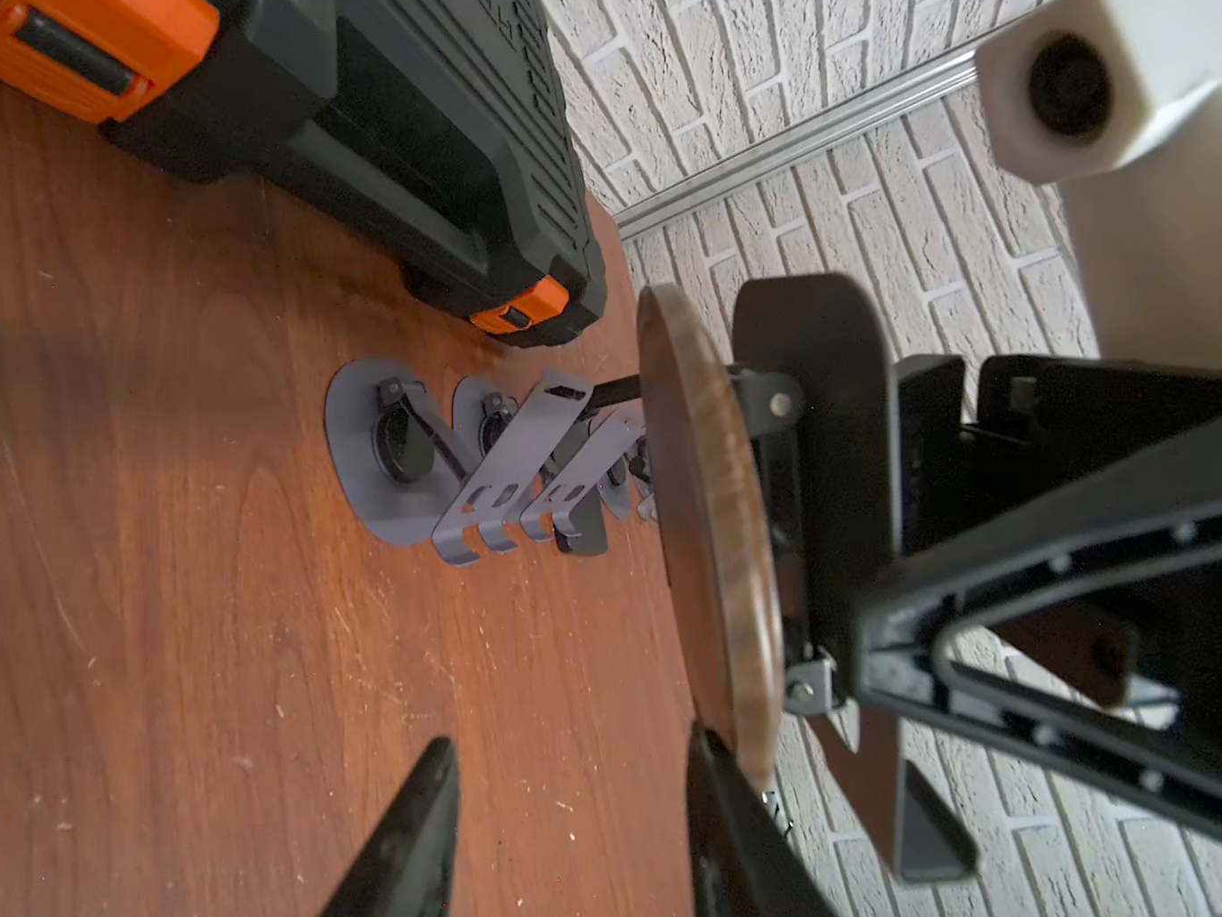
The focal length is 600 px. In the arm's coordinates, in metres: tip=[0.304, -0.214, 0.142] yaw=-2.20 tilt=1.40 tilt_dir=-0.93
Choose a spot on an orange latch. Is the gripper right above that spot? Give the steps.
Orange latch: at (91, 29)
Where the gripper would land: (580, 751)
Offset right in the image ≈ -0.110 m
Offset up in the image ≈ 0.140 m
Image right, in the arm's axes = (cos(yaw), sin(yaw)) = (cos(-2.20), sin(-2.20)) = (-0.589, -0.808)
Image up, in the arm's axes = (-sin(yaw), cos(yaw)) = (0.808, -0.589)
Move = offset right · image right + offset up · image up = -0.110 · (-0.589, -0.808) + 0.140 · (0.808, -0.589) = (0.178, 0.006) m
Goal = tip + move = (0.304, -0.214) + (0.178, 0.006) = (0.482, -0.208) m
Length of the move = √(0.178² + 0.006²) = 0.178 m
Lined up (within 0.02 m)? 0.178 ≥ 0.02, so no
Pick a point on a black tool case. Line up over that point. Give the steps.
Black tool case: at (370, 85)
Where the gripper would land: (580, 751)
Offset right in the image ≈ -0.054 m
Offset up in the image ≈ 0.222 m
Image right, in the arm's axes = (cos(yaw), sin(yaw)) = (cos(-2.20), sin(-2.20)) = (-0.589, -0.808)
Image up, in the arm's axes = (-sin(yaw), cos(yaw)) = (0.808, -0.589)
Move = offset right · image right + offset up · image up = -0.054 · (-0.589, -0.808) + 0.222 · (0.808, -0.589) = (0.211, -0.087) m
Goal = tip + move = (0.304, -0.214) + (0.211, -0.087) = (0.515, -0.301) m
Length of the move = √(0.211² + (-0.087)²) = 0.228 m
Lined up before the move (within 0.02 m)? 0.228 ≥ 0.02, so no
